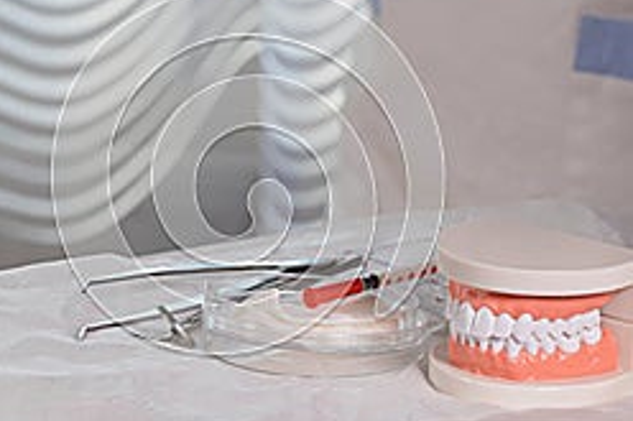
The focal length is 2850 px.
### how long is the thing, the clear plastic container near (315,332)
Reply in plain English.
I'd put the clear plastic container near (315,332) at 0.09 metres.

### Let me know the depth of the clear plastic container near (315,332). Reply in plain English.
About 1.20 metres.

